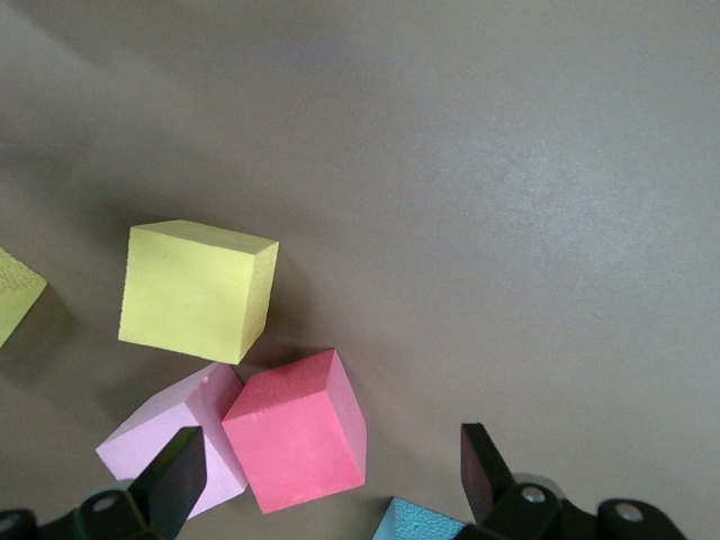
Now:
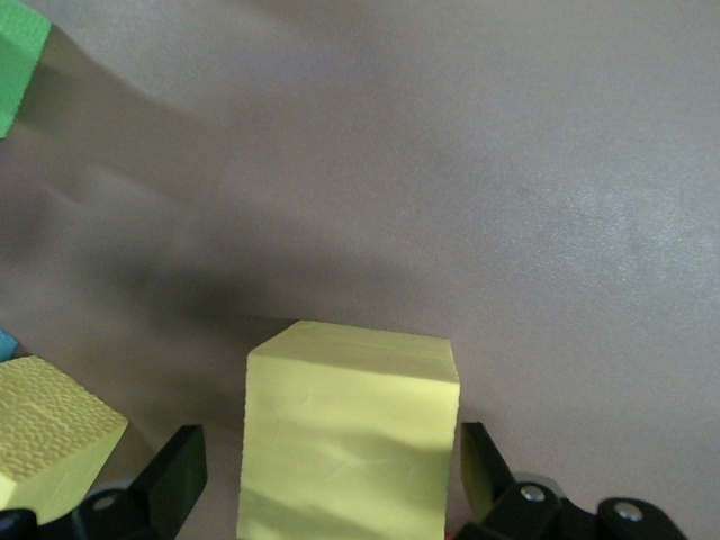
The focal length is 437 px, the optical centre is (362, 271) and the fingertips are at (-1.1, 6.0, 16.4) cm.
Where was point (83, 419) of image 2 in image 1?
[12, 274]
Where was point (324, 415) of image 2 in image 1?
[175, 267]
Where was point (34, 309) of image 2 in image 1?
out of view
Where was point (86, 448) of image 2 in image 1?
[14, 292]
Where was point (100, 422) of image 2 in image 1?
[25, 278]
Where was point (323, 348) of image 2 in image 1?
[183, 231]
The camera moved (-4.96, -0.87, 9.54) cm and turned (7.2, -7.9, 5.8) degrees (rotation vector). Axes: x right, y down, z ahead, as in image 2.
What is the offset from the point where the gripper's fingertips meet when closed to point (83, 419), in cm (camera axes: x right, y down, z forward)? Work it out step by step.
Same point in image 1: (12, 274)
Lens distortion: small
Without the rotation = (12, 274) rotated by (-7.2, 7.9, -5.8) degrees = (102, 356)
Disparity in y = 356 - 419 = -63 px
Pixels from centre = 356 - 271 = 85 px
Depth = (focal length * move down - pixels from centre * move ahead) / disparity = (437 * (-0.87) - 85 * 9.54) / (-63) = (-380.19 - 810.9) / (-63) = -1191.09 / (-63) = 18.9 cm
Right of the camera: about -12.2 cm
Down from the camera: about 6.5 cm
From the fingertips = (right, down, depth) - fingertips = (-12.2, 6.5, 18.9) - (-1.1, 6.0, 16.4) = (-11.1, 0.5, 2.5) cm
Between the fingers? no
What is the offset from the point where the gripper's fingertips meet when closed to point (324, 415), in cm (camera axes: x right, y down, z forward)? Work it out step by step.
Same point in image 1: (175, 267)
Lens distortion: small
Without the rotation = (175, 267) rotated by (-7.2, 7.9, -5.8) degrees = (245, 336)
Disparity in x = 245 - 324 = -79 px
Pixels from centre = 245 - 362 = -117 px
Depth = (focal length * move right - pixels from centre * move ahead) / disparity = (437 * (-4.96) - (-117) * 9.54) / (-79) = (-2167.52 - (-1116.18)) / (-79) = -1051.34 / (-79) = 13.3 cm
Right of the camera = (x - centre x) * depth / focal length = (324 - 362) * 13.3 / 437 = -1.2 cm
Down from the camera = (y - centre y) * depth / focal length = (415 - 271) * 13.3 / 437 = 4.4 cm
From the fingertips = (right, down, depth) - fingertips = (-1.2, 4.4, 13.3) - (-1.1, 6.0, 16.4) = (-0.1, -1.6, -3.1) cm
Between the fingers? no
